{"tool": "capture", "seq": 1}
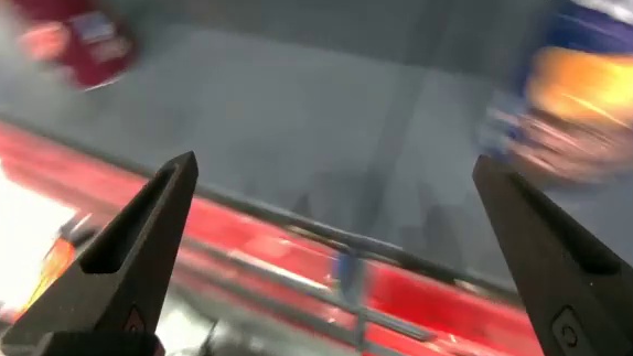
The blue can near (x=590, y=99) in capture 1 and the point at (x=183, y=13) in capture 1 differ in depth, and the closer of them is the blue can near (x=590, y=99) in capture 1.
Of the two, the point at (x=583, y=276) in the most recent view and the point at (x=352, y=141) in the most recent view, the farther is the point at (x=352, y=141) in the most recent view.
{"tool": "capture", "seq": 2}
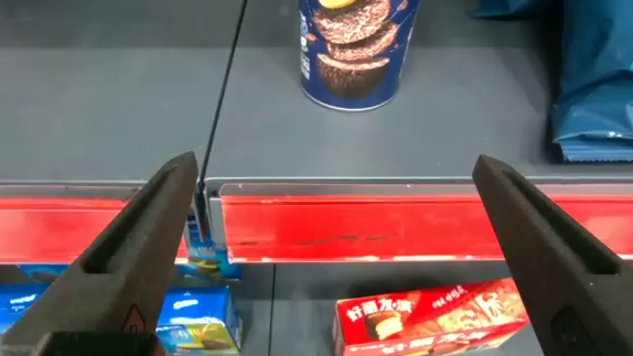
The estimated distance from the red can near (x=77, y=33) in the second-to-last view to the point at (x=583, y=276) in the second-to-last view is 29.1 cm.
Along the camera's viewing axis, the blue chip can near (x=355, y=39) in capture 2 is 20.0 cm out.
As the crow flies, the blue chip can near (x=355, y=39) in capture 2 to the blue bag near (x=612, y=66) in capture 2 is 13.5 cm.
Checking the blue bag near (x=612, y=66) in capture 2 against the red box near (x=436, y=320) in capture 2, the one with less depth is the blue bag.
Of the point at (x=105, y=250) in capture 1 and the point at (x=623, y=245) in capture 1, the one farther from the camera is the point at (x=623, y=245) in capture 1.
